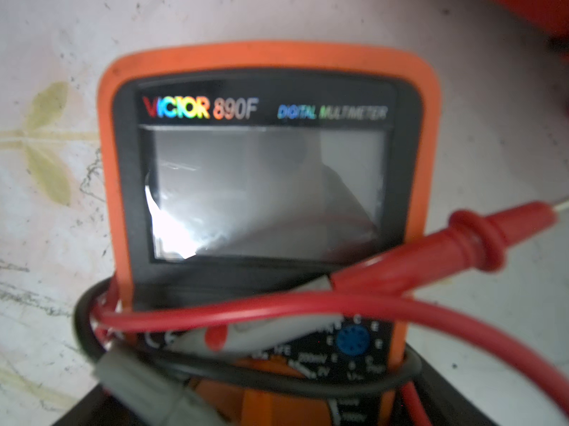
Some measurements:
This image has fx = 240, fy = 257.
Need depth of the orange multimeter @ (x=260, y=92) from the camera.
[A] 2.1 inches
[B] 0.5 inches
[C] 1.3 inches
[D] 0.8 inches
[A] 2.1 inches
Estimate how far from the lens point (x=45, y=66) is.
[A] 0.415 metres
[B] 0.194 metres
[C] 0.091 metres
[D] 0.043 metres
[C] 0.091 metres
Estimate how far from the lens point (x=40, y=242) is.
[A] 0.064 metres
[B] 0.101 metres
[B] 0.101 metres
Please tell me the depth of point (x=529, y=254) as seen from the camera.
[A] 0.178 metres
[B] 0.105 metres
[B] 0.105 metres
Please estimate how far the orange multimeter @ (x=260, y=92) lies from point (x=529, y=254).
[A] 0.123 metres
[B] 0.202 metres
[A] 0.123 metres
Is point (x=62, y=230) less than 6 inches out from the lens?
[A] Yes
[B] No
[A] Yes
